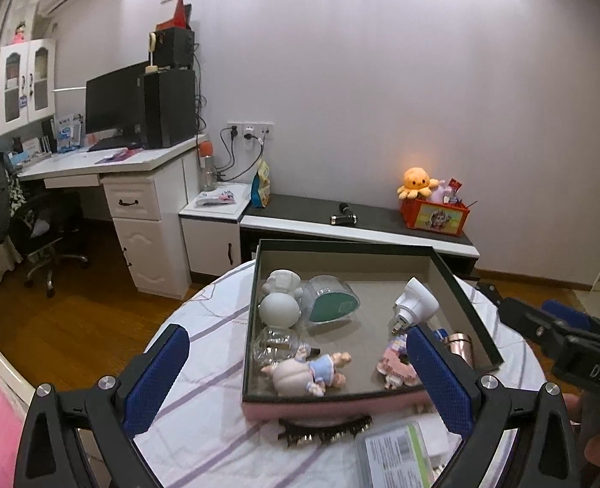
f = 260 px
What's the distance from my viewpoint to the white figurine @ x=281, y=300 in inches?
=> around 11.6 inches
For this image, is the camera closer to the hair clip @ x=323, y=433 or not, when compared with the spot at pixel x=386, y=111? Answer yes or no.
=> yes
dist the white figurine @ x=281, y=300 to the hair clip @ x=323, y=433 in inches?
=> around 6.0 inches
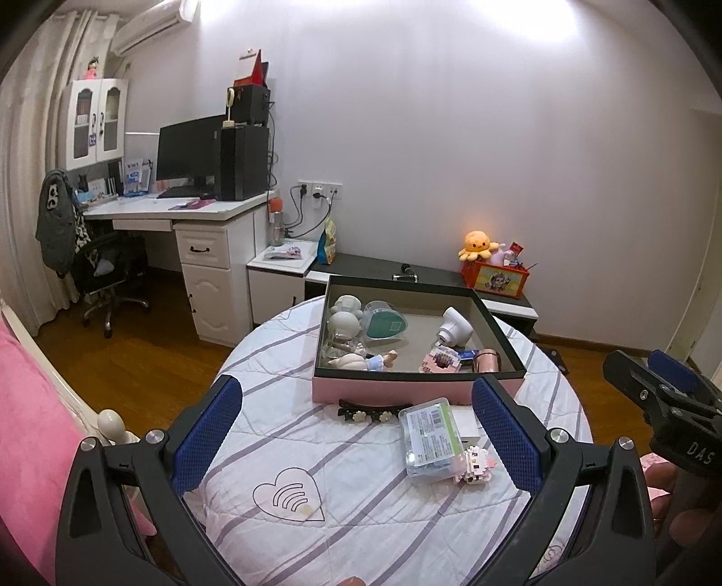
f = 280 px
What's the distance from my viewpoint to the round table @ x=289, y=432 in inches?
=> around 10.8 inches
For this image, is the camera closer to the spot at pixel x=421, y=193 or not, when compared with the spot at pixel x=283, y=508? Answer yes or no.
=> no
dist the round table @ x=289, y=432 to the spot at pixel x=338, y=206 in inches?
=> around 52.4 inches
